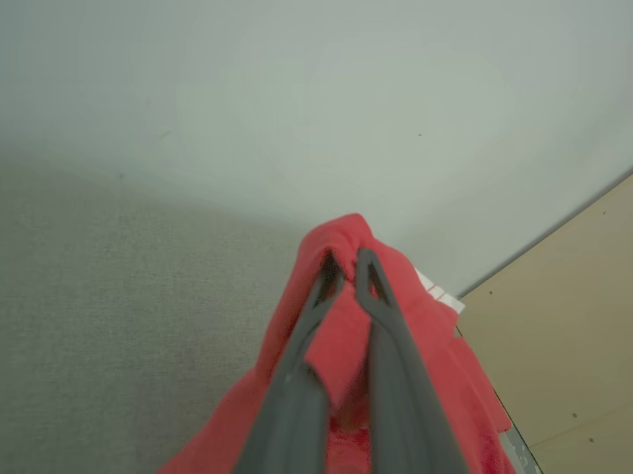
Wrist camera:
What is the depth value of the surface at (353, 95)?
It's about 52.2cm away.
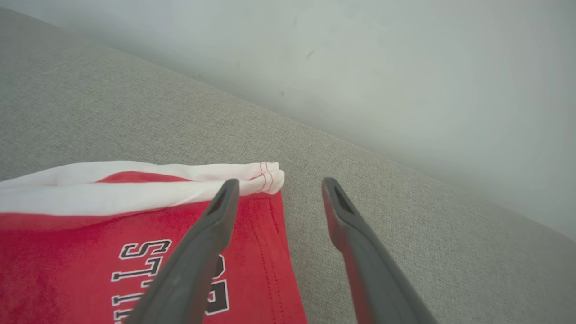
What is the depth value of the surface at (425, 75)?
It's about 29.1cm away.
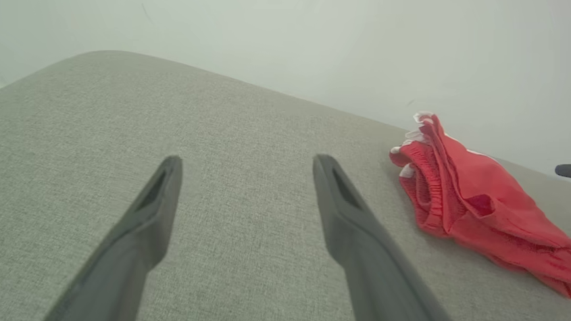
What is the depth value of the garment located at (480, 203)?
It's about 30.8cm away.
